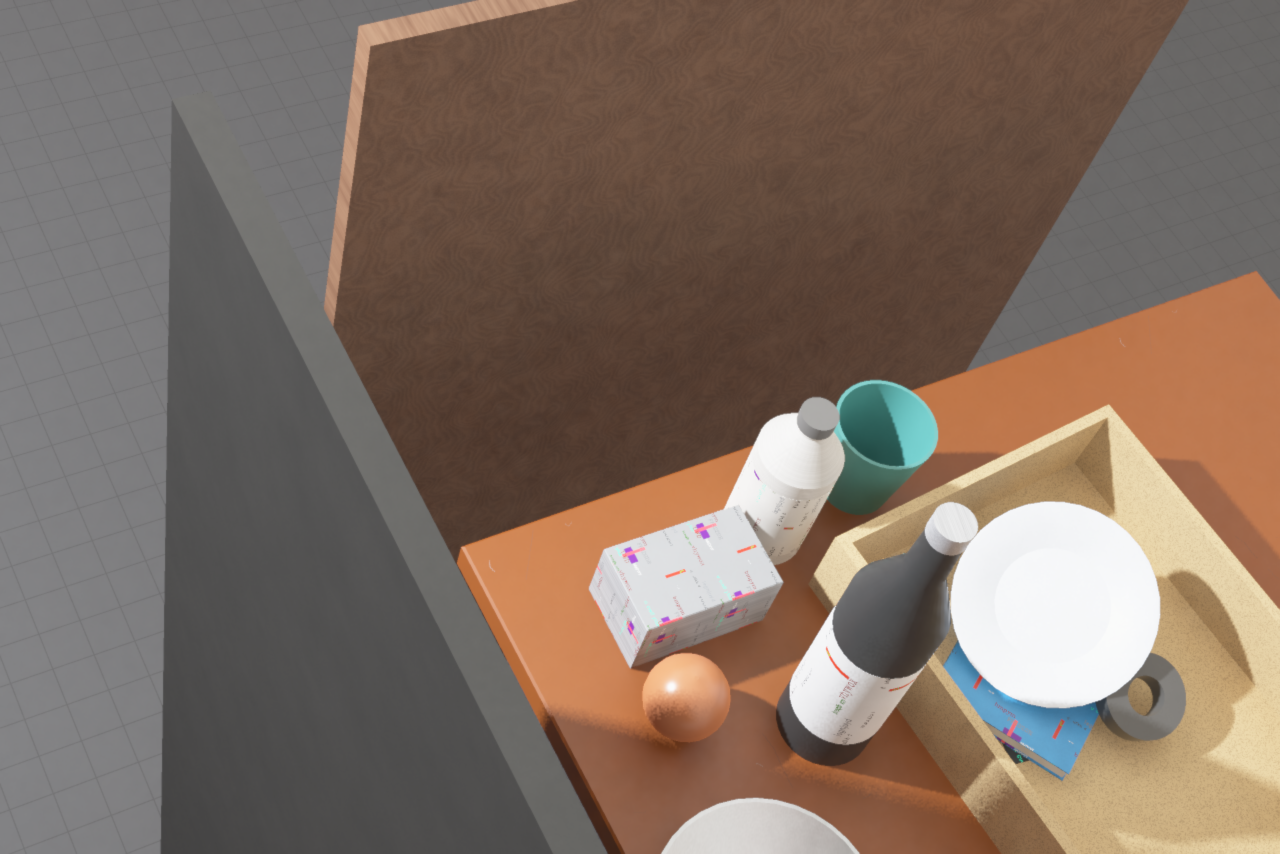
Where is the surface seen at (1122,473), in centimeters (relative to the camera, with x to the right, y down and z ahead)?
(41.0, 4.0, 162.6)

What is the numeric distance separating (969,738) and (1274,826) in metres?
0.28

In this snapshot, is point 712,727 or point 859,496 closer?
point 712,727

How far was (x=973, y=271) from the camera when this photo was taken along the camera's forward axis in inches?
83.61

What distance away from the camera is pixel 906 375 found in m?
2.27

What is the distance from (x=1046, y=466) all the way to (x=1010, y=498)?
0.04 meters

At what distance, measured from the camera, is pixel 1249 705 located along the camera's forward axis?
1571 millimetres

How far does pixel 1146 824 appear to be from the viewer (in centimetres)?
148.8

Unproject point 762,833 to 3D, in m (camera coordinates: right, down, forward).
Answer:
(0.090, 0.299, 1.406)

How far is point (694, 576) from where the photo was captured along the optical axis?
145.6 centimetres

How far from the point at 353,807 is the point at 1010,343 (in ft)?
5.59

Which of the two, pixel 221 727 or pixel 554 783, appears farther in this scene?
pixel 221 727

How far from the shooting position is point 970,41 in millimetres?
1715

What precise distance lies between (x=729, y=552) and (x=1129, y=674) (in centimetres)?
33.1

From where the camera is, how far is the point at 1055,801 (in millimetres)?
1483

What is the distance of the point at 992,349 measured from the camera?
2569mm

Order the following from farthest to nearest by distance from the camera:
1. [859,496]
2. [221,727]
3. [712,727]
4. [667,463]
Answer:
[667,463] → [859,496] → [712,727] → [221,727]

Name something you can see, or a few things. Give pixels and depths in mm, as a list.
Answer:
- bottle (874, 644): 1311 mm
- cup (881, 438): 1606 mm
